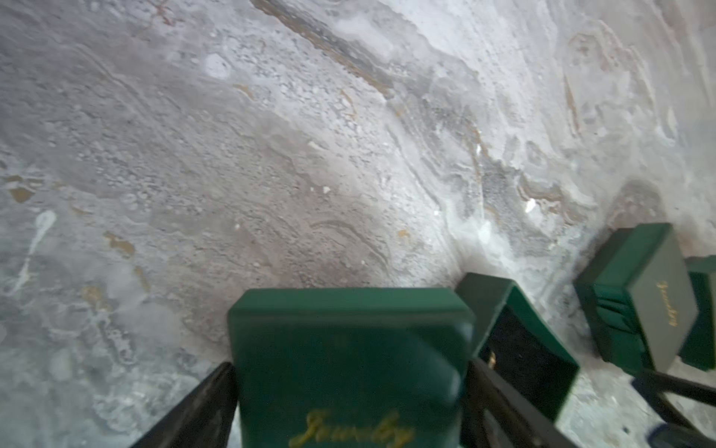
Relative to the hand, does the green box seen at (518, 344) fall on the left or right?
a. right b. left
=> a
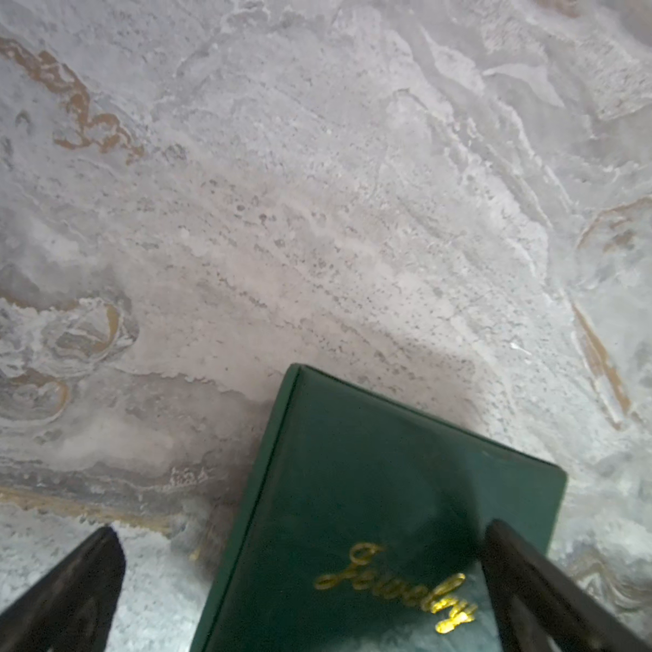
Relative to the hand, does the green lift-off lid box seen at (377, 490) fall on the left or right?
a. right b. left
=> a
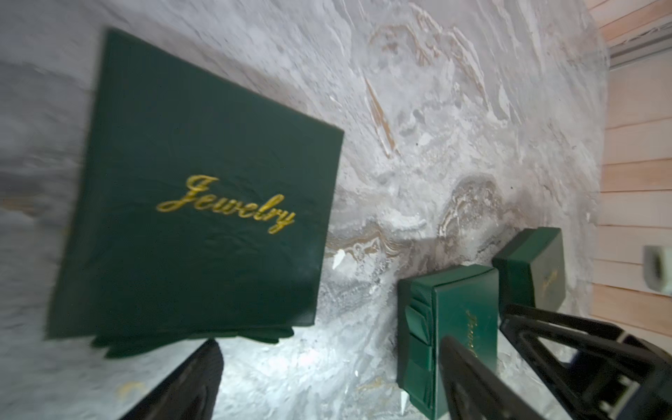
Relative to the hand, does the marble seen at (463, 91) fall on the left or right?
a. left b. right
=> b
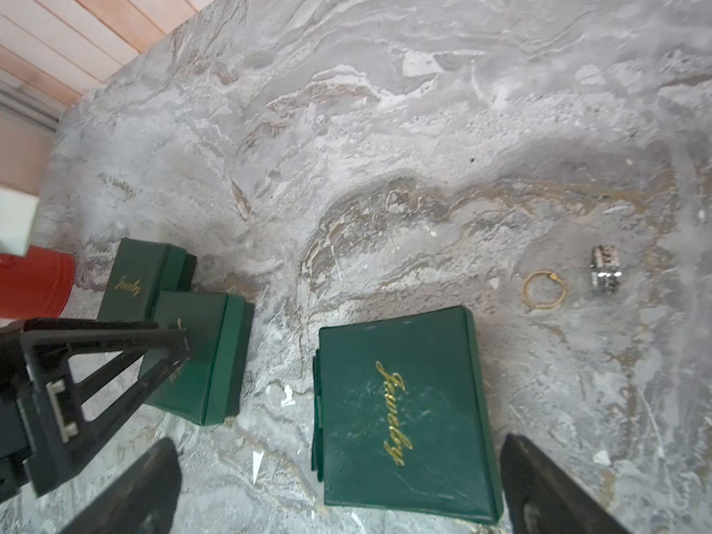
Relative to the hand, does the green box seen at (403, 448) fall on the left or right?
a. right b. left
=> a
